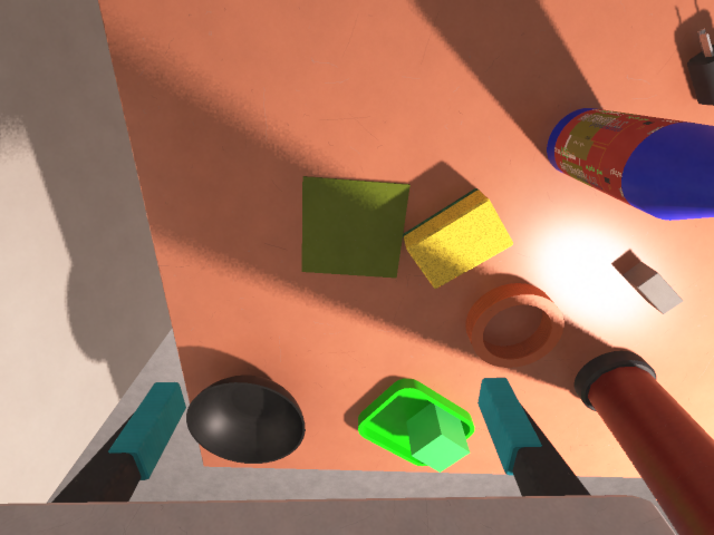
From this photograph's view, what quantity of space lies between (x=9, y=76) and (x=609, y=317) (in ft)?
2.484

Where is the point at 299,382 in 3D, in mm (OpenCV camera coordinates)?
(-74, 150, 480)

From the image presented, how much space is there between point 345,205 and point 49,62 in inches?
18.24

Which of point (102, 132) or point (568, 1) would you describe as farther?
point (102, 132)

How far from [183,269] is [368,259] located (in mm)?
201

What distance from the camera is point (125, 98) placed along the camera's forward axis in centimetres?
32.4

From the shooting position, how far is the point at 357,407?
50.1 cm

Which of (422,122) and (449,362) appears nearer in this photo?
(422,122)

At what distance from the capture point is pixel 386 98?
32.4 centimetres

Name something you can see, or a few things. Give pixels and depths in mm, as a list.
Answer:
- sponge (457, 239): 347 mm
- tray (398, 410): 500 mm
- bowl (247, 420): 504 mm
- tile (353, 226): 377 mm
- block (436, 437): 449 mm
- bottle (639, 161): 233 mm

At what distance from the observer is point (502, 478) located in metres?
2.003

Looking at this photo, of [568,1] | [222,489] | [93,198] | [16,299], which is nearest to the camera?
[568,1]

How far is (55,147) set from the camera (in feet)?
1.654

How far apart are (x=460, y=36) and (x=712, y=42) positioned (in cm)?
20.9

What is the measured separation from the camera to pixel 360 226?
14.84 inches

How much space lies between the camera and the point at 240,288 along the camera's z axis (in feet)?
1.356

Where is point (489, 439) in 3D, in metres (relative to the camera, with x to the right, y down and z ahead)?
(0.190, 0.248, 0.532)

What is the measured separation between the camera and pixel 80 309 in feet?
1.854
